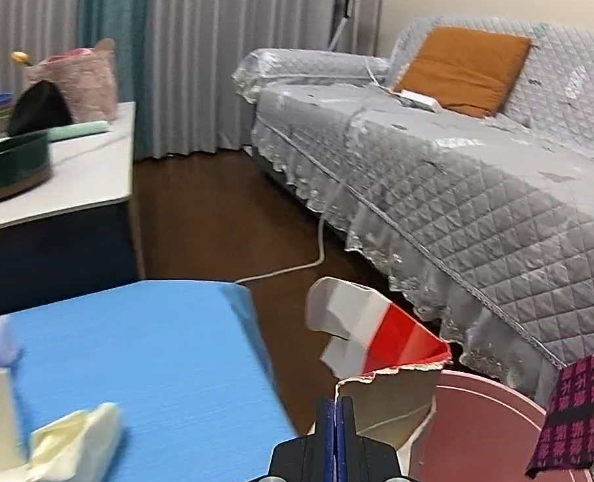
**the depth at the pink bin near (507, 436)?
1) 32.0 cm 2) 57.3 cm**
1

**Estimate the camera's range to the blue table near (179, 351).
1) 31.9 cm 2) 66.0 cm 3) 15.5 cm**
1

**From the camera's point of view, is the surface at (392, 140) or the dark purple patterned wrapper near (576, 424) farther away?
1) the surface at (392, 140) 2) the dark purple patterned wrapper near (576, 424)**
1

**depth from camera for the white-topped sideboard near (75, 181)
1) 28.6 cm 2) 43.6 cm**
2

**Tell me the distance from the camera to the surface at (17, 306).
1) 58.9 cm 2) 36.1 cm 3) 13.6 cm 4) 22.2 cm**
2

